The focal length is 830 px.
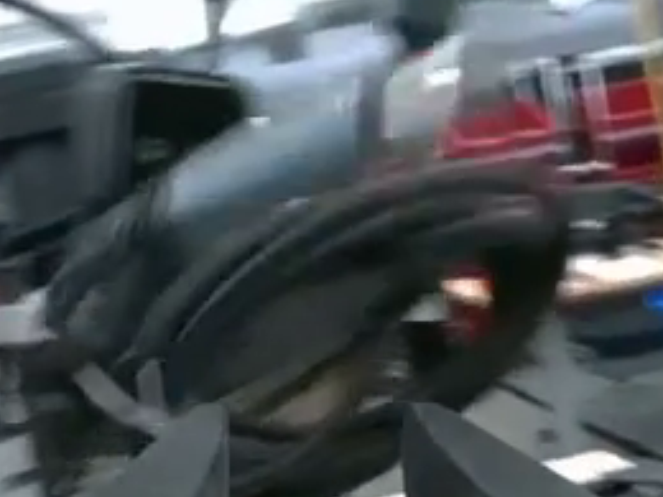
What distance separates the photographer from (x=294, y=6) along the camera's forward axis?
13.524 feet

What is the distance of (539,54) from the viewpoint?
14.765 feet

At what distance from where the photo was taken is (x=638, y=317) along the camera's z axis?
3.104 metres

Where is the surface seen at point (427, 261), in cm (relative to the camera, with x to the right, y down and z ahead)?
(2.0, 0.3, 17.9)

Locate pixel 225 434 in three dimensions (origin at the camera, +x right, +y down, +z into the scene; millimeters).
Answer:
(-12, 21, 92)

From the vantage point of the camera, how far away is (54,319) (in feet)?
0.690

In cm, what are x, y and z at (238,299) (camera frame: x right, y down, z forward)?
(-2.2, 1.2, 18.8)

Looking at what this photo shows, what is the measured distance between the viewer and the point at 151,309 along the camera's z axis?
20.3 centimetres

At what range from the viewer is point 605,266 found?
2597 millimetres

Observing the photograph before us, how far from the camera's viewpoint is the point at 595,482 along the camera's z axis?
0.756 meters

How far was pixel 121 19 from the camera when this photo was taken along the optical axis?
372.1 centimetres

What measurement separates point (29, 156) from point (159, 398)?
0.460 feet

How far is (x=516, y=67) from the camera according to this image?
4.448m
